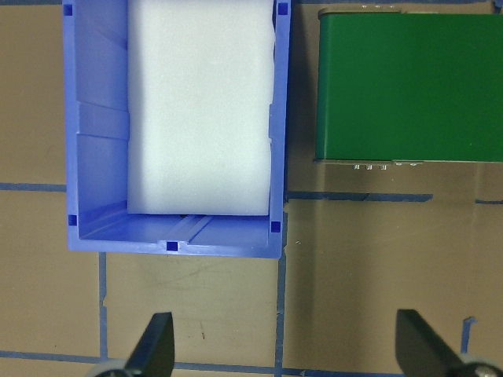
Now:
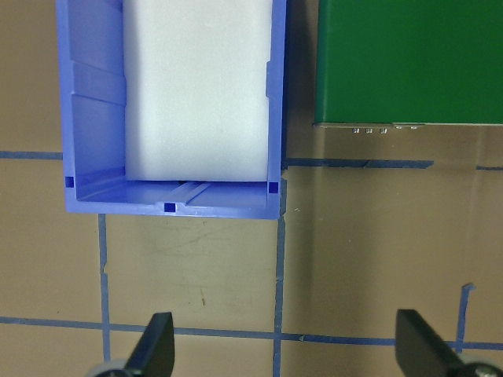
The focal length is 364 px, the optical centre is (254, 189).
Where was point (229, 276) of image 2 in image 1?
[229, 310]
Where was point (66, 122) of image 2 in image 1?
[70, 160]
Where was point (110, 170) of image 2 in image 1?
[112, 204]
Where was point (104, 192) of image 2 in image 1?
[106, 228]
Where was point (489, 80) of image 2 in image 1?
[486, 120]
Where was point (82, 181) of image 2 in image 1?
[85, 218]
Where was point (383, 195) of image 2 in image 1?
[383, 228]
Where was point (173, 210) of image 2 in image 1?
[175, 248]
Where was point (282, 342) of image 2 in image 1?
[283, 376]
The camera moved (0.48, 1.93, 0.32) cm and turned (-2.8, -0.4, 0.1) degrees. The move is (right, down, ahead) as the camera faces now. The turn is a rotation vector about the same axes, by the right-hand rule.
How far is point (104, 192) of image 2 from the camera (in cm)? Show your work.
In image 1: (106, 228)
Lens distortion: small
Corrected for the turn = (106, 228) rotated by (2.8, 0.4, -0.1) degrees = (110, 210)
Shift in y = 210 − 192 = 18 px
Pixels from centre = 210 − 189 = 21 px
Depth = (focal length × move down − pixels from centre × move ahead) ÷ shift = (364 × 1.93 − 21 × 0.32) ÷ 18 = (702.52 − 6.72) ÷ 18 = 695.8 ÷ 18 = 38.7 cm
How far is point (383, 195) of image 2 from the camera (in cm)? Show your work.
In image 1: (383, 228)
Lens distortion: small
Corrected for the turn = (383, 228) rotated by (2.8, 0.4, -0.1) degrees = (385, 210)
Shift in y = 210 − 195 = 15 px
Pixels from centre = 210 − 189 = 21 px
Depth = (focal length × move down − pixels from centre × move ahead) ÷ shift = (364 × 1.93 − 21 × 0.32) ÷ 15 = (702.52 − 6.72) ÷ 15 = 695.8 ÷ 15 = 46.4 cm
